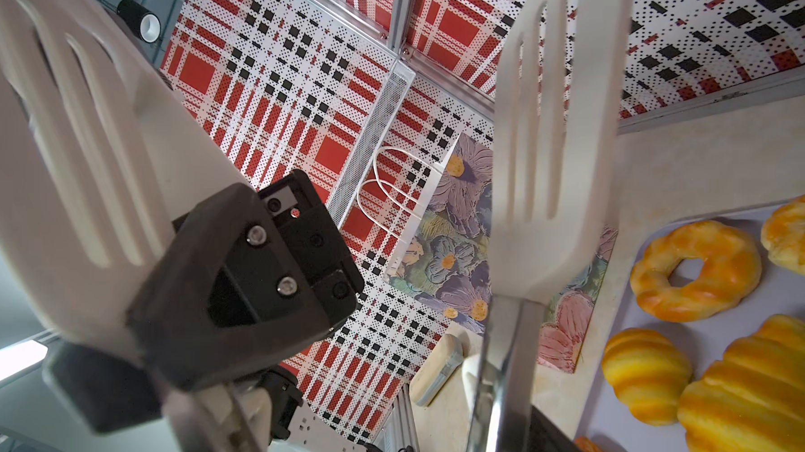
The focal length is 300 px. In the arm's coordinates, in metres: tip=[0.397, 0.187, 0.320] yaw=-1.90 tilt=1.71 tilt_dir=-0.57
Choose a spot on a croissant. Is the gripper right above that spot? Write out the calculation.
Croissant: at (722, 427)
Going straight down, the gripper lands at: (375, 427)
Offset right in the picture ~ 0.055 m
Offset up in the picture ~ 0.103 m
Picture right, in the arm's axes = (cos(yaw), sin(yaw)) = (cos(-1.90), sin(-1.90)) = (-0.323, -0.946)
Picture up, in the arm's axes = (-sin(yaw), cos(yaw)) = (0.946, -0.323)
Move = offset right * picture right + offset up * picture up = 0.055 * (-0.323, -0.946) + 0.103 * (0.946, -0.323) = (0.080, -0.085) m
New position = tip + move = (0.397, 0.187) + (0.080, -0.085) = (0.477, 0.102) m
Length of the move = sqrt(0.080**2 + (-0.085)**2) = 0.117 m
Lined up (within 0.02 m)? 0.117 >= 0.02, so no
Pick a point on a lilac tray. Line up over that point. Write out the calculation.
Lilac tray: at (650, 449)
Going straight down, the gripper lands at: (375, 427)
Offset right in the picture ~ 0.002 m
Offset up in the picture ~ 0.162 m, ignoring height (the point only appears below the landing spot because of the viewpoint)
Picture right, in the arm's axes = (cos(yaw), sin(yaw)) = (cos(-1.90), sin(-1.90)) = (-0.323, -0.946)
Picture up, in the arm's axes = (-sin(yaw), cos(yaw)) = (0.946, -0.323)
Move = offset right * picture right + offset up * picture up = 0.002 * (-0.323, -0.946) + 0.162 * (0.946, -0.323) = (0.153, -0.054) m
New position = tip + move = (0.397, 0.187) + (0.153, -0.054) = (0.550, 0.133) m
Length of the move = sqrt(0.153**2 + (-0.054)**2) = 0.162 m
Lined up to begin with (within 0.02 m)? 0.162 >= 0.02, so no
